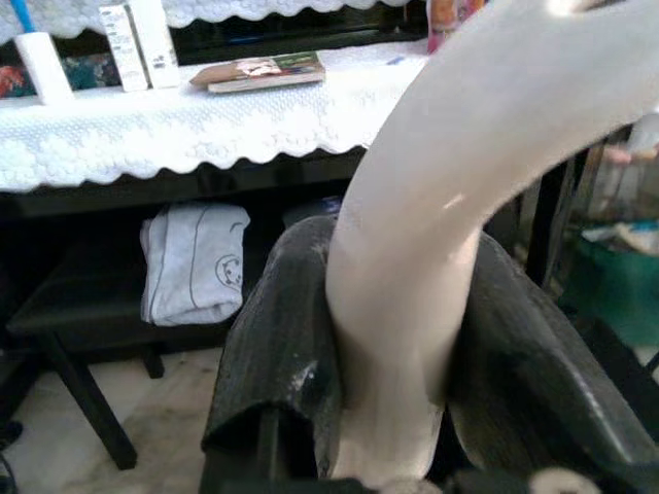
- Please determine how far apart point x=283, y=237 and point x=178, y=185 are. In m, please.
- 0.617 m
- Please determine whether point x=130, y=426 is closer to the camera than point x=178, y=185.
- No
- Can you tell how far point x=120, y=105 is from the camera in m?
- 0.578 m
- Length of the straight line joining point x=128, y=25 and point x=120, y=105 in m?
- 0.158 m
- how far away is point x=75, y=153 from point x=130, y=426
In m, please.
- 0.686 m
